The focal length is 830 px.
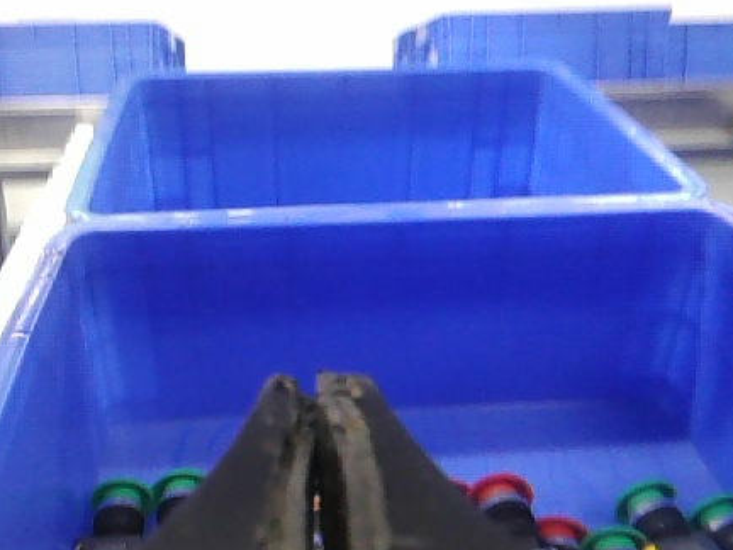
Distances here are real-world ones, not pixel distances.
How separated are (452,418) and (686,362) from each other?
0.16 m

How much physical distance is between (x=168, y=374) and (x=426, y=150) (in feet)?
1.19

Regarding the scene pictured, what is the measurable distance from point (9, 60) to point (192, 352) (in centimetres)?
100.6

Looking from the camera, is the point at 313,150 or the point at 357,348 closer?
the point at 357,348

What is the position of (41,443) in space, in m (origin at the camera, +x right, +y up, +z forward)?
(-0.161, -0.084, 0.411)

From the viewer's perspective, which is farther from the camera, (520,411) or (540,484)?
(520,411)

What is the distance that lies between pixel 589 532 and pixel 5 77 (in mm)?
1223

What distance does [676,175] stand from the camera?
1.957ft

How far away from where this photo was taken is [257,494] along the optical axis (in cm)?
8.1

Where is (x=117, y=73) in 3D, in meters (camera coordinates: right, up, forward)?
(-0.414, 0.335, 1.363)

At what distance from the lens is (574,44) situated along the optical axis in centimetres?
139.5

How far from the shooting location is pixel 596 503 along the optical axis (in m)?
0.55

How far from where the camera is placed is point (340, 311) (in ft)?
1.82

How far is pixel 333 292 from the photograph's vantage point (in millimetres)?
547

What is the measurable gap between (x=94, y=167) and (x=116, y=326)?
0.13 metres

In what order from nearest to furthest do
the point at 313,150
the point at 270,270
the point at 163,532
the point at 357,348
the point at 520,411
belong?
the point at 163,532 < the point at 270,270 < the point at 357,348 < the point at 520,411 < the point at 313,150

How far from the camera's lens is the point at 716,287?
1.816 ft

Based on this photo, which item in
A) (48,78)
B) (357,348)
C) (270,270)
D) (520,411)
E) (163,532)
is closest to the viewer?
(163,532)

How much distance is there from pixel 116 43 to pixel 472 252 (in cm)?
100.1

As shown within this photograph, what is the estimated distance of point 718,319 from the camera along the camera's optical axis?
1.817ft

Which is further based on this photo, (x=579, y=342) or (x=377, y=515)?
(x=579, y=342)

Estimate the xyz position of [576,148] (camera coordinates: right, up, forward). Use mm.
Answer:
(183, 111, 748)

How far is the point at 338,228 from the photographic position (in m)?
0.52
